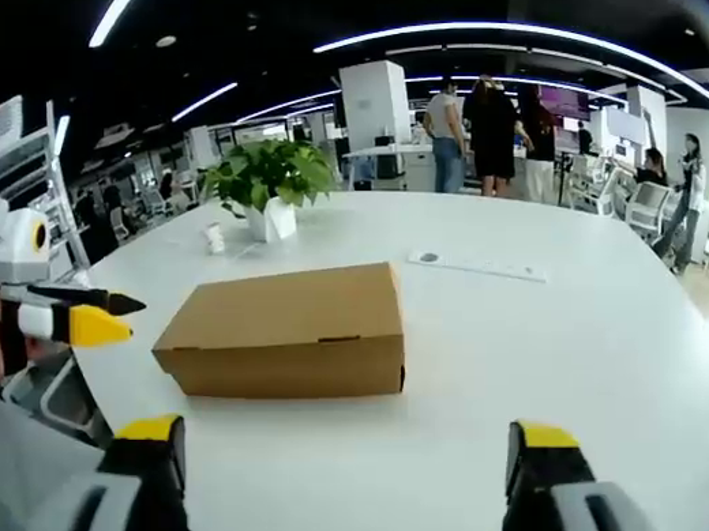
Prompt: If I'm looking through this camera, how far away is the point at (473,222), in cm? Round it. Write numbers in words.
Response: Seventy-six centimetres.

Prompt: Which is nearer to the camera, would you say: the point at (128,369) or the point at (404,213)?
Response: The point at (128,369).

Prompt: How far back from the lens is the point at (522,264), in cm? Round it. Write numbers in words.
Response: Fifty-two centimetres.

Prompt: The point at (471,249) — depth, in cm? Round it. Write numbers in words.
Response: Sixty centimetres.

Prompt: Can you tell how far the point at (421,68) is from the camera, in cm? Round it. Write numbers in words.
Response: Five hundred twenty-three centimetres.

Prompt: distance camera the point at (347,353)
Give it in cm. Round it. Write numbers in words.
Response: Twenty-seven centimetres.

